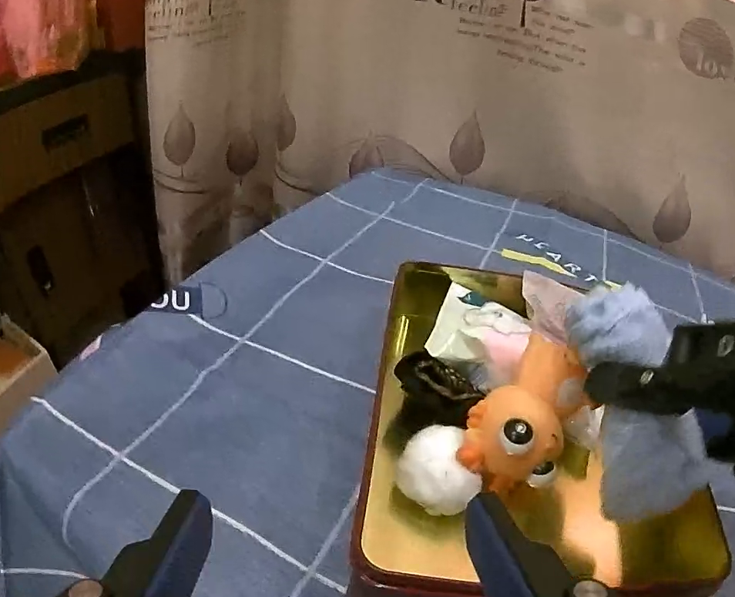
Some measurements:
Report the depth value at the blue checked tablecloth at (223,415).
26.3 cm

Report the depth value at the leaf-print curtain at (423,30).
54.7 cm

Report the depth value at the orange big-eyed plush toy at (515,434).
20.2 cm

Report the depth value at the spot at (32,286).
67.2 cm

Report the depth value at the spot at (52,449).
22.2 cm

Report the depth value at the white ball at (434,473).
20.7 cm

